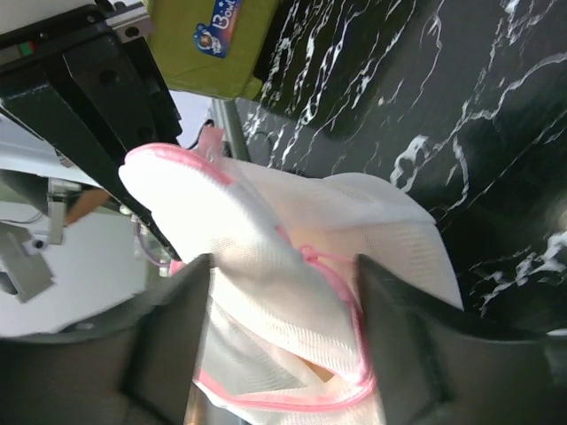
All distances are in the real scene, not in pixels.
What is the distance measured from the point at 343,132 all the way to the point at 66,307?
8.218 ft

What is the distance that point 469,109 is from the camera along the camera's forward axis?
190mm

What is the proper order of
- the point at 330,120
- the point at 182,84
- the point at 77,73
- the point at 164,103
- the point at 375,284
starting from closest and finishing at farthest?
the point at 375,284, the point at 77,73, the point at 164,103, the point at 330,120, the point at 182,84

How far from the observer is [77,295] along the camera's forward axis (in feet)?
7.451

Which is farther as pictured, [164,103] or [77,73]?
[164,103]

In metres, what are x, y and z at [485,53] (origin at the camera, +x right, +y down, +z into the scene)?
(0.107, -0.088, 0.185)

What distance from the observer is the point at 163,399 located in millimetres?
90

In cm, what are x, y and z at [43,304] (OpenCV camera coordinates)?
(-153.3, 55.4, 216.2)

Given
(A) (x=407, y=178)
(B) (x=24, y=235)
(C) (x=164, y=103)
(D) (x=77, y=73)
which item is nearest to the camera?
(D) (x=77, y=73)

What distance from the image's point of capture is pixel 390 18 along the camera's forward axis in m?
0.260

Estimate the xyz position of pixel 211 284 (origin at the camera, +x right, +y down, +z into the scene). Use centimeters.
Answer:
(-3.1, 2.8, 14.4)

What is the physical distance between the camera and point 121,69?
5.72 inches

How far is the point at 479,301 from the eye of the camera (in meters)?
0.171

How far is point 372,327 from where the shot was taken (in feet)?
0.398

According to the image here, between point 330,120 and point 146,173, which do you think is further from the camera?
point 330,120

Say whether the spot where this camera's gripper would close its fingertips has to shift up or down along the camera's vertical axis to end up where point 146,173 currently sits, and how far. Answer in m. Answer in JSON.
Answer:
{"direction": "up", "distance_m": 0.038}

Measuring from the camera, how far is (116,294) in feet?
7.867

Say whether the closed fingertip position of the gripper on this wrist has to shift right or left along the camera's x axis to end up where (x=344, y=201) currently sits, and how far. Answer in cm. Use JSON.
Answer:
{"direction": "right", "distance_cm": 2.8}

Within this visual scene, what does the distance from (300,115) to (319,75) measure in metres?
0.046

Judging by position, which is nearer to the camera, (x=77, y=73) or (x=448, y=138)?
(x=77, y=73)

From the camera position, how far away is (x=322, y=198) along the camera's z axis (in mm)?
158

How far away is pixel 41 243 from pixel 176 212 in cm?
94.4

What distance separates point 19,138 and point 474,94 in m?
0.459

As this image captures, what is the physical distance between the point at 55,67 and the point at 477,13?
0.708 feet

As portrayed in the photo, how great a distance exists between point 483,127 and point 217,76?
372 millimetres

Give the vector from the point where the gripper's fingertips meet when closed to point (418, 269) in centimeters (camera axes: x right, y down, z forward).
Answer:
(6.1, 0.5, 0.6)

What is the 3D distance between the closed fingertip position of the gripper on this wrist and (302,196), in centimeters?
3.1
